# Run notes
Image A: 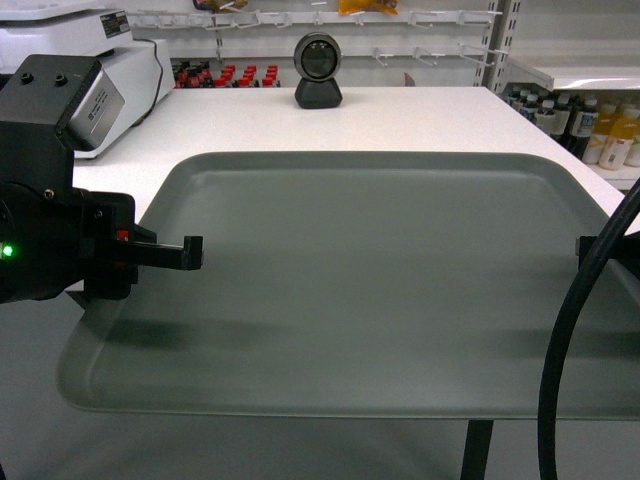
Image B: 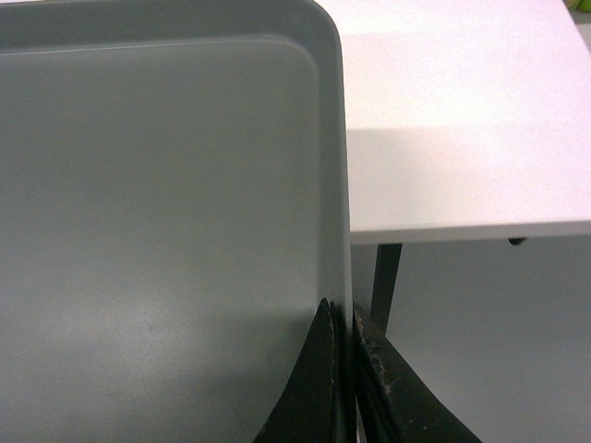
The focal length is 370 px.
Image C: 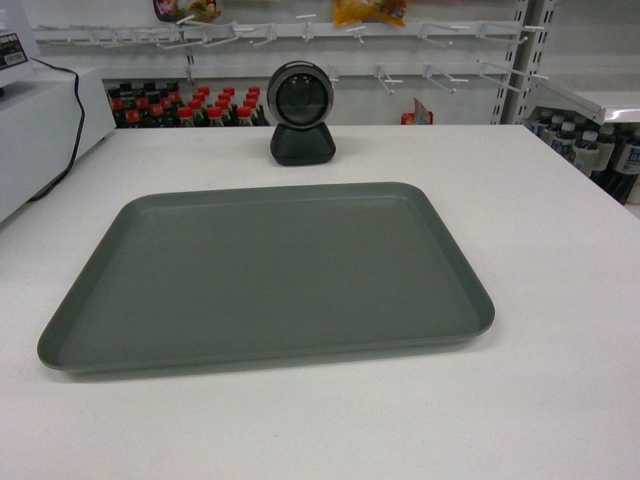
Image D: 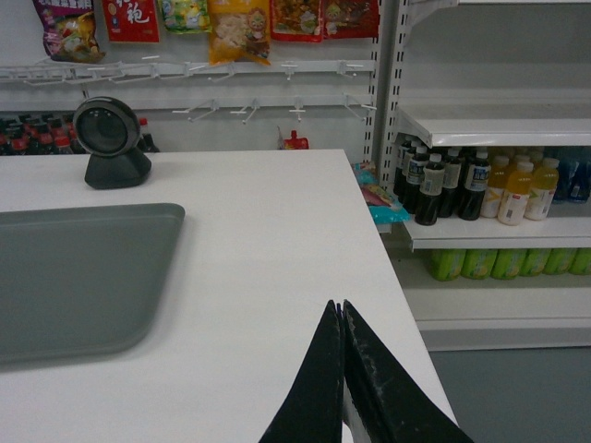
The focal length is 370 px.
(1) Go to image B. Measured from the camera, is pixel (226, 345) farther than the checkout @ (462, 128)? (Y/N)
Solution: N
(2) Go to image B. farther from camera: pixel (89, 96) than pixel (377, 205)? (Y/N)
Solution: N
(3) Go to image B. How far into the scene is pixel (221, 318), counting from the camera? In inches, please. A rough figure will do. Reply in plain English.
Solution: 4 in.
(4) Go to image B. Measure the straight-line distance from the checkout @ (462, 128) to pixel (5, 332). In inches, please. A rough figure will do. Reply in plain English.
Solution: Somewhere around 11 in.
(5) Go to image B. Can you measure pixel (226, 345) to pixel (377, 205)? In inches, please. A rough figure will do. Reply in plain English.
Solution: It's about 7 in.
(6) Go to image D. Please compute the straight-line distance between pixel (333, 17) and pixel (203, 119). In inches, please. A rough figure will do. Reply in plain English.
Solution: About 20 in apart.
